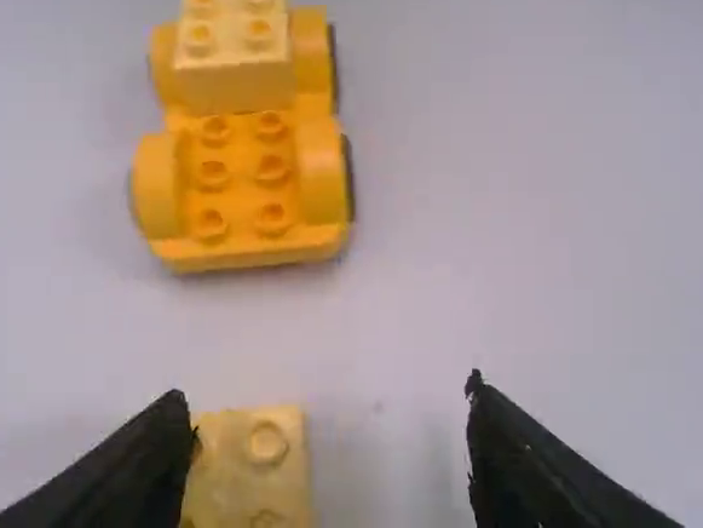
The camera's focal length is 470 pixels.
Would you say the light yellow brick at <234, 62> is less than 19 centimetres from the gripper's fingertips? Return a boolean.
True
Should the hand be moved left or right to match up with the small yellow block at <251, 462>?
left
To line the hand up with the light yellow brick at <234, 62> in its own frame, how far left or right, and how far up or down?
Left: 2.6 centimetres; up: 6.0 centimetres
